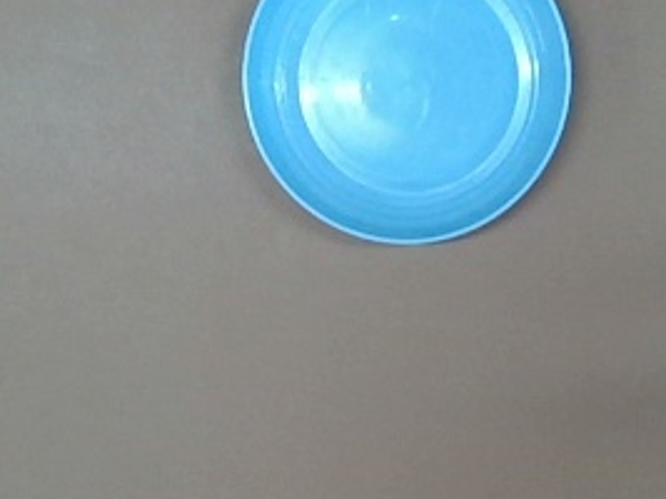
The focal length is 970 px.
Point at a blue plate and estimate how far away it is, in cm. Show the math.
Location: (405, 61)
Edges: (245, 76), (569, 76)
Apparent span = 569 - 245 = 324 px
True span ≈ 19.7 cm
Depth = focal length * true span / apparent span = 970 * 19.7 / 324 = 59.0 cm
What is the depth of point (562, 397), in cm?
64.0
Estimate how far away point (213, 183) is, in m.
0.622
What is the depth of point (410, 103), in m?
0.605
